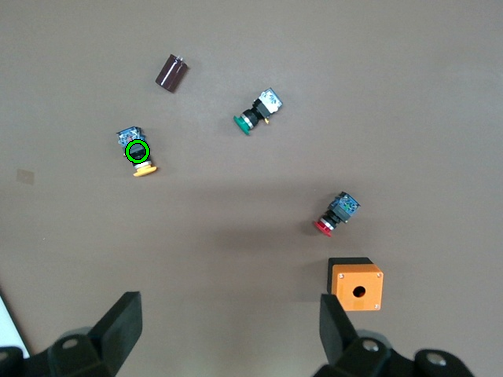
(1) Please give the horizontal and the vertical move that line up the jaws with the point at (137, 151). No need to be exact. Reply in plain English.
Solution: Shift 18 cm to the left and 8 cm up.
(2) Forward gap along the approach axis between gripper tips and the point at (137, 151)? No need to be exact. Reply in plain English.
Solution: Approximately 35 cm.
